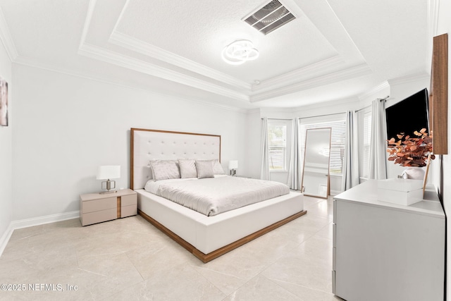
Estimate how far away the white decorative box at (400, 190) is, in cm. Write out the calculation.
Edges: (377, 191), (423, 191)
Real size ~ 33.6 cm
Apparent size = 423 - 377 = 46 px
Focal length ~ 200 px
Depth = focal length * real size / apparent size = 200 * 33.6 / 46 = 146.1 cm
